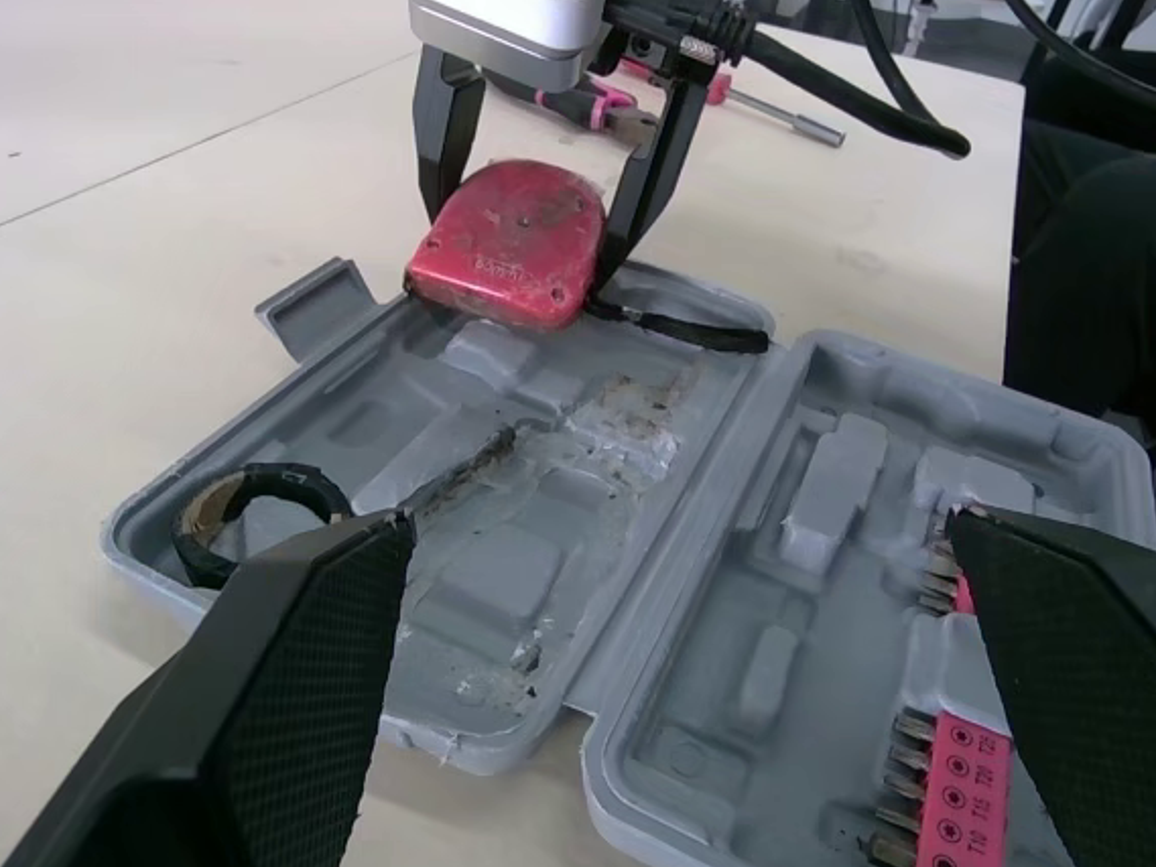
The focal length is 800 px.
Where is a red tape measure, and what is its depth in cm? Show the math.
Location: (508, 244)
Edges: (440, 216), (594, 267)
Apparent span = sqrt((594 - 440)^2 + (267 - 216)^2) = 162 px
Physical span ≈ 5.5 cm
Depth = focal length * physical span / apparent span = 800 * 5.5 / 162 = 27.2 cm
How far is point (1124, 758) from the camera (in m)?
0.07
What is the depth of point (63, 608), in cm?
19.8
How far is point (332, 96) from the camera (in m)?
0.46
